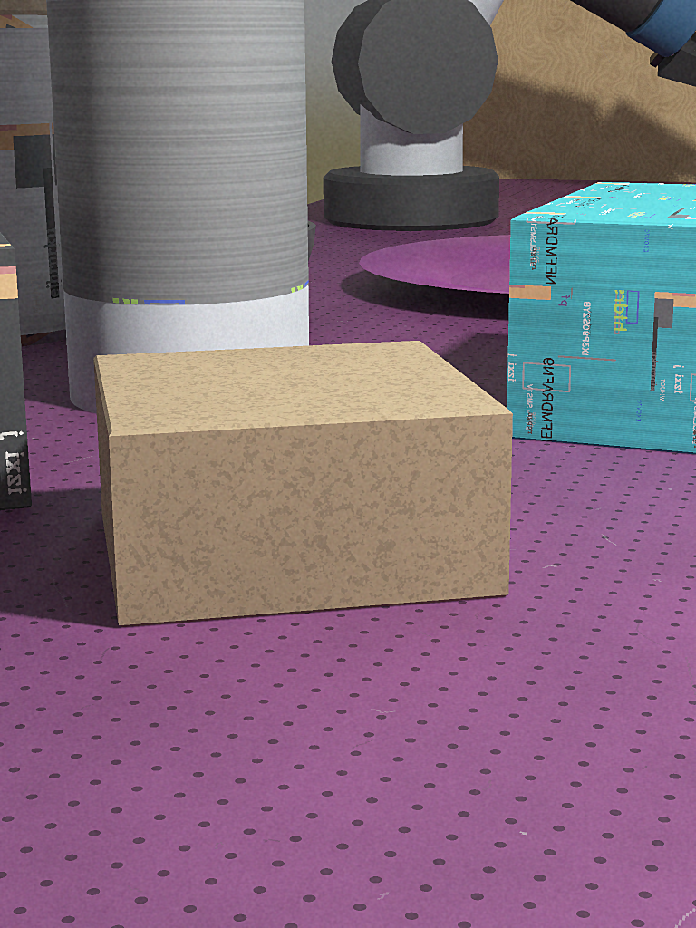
(1) Work out how far the box at pixel (299, 481) is from the camera's viewpoint. Roughly is fine. Answer in a sentence.
Solution: The distance from the camera to the box at pixel (299, 481) comes out to 336 mm.
(2) Distance of point (393, 439) relative to the box at pixel (299, 481)? Roughly is fine. Answer in a sentence.
Solution: A string stretched from the box at pixel (299, 481) to point (393, 439) would measure 23 mm.
(3) Which is the far one, point (55, 49) or point (321, 603)? Answer in a sentence.
Solution: Of the pair point (55, 49) and point (321, 603), the one farther out is point (55, 49).
(4) 800 mm — is point (393, 439) closer than that to the camera? Write 1 for yes and 0 for no.
Solution: 1
(5) Based on this photo, what's the distance between point (299, 671) and point (456, 105)? Roughly is fine. Answer in a sentence.
Solution: Measured in 3D, the distance from point (299, 671) to point (456, 105) is 758 mm.
(6) Point (456, 105) or point (236, 478), farther from camera? Answer in a sentence.
Solution: Of point (456, 105) and point (236, 478), the one with the larger depth is point (456, 105).
(7) Which is the more faraway one, point (299, 671) or point (536, 358)? Answer in a sentence.
Solution: Out of point (299, 671) and point (536, 358), the one further from the camera is point (536, 358).
